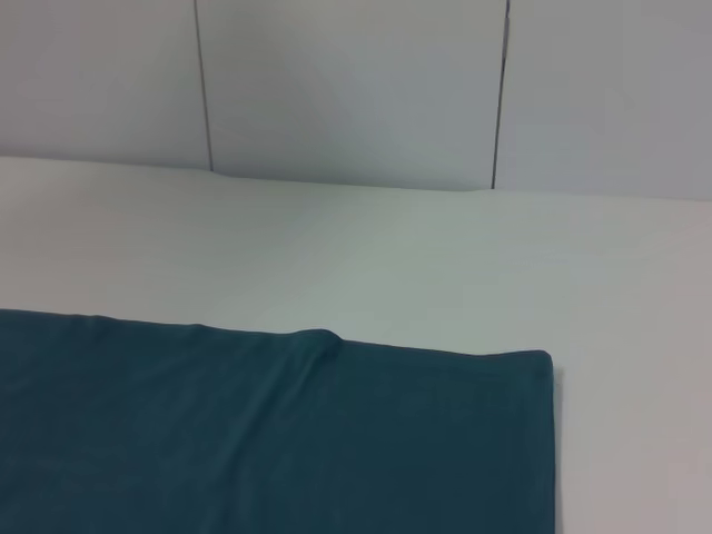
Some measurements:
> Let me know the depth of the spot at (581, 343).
51.4 centimeters
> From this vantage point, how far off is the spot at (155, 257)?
67.3 centimeters
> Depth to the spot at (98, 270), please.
64.3 centimeters
